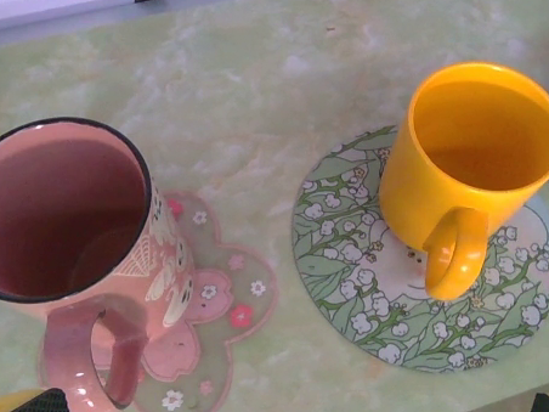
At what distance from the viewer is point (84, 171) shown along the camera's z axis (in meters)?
0.247

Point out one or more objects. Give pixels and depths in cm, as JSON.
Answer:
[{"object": "round floral coaster", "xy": [345, 249], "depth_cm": 31.6}, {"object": "pink flower coaster", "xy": [220, 310], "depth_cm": 30.2}]

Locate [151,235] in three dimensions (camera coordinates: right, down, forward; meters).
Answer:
(-0.053, 0.013, 0.207)

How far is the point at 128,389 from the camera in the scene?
0.224 metres

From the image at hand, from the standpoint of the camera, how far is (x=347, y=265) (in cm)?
31.2

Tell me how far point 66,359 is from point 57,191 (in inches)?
4.00

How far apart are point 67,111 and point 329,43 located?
21.6 cm

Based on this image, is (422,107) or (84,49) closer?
(422,107)

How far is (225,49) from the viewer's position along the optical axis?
1.318 ft

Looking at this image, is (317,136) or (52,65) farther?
(52,65)

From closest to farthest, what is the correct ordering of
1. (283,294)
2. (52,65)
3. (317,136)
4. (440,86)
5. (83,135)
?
(83,135) < (440,86) < (283,294) < (317,136) < (52,65)

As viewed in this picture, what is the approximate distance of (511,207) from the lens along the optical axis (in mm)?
236

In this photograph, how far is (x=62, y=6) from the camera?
435 millimetres

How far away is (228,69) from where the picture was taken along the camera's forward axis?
39.2 cm

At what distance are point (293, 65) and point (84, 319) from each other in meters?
0.272

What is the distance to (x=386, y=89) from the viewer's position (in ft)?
1.244

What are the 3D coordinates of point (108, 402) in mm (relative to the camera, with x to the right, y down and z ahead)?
(-68, 80, 191)

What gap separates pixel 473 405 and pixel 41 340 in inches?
10.56
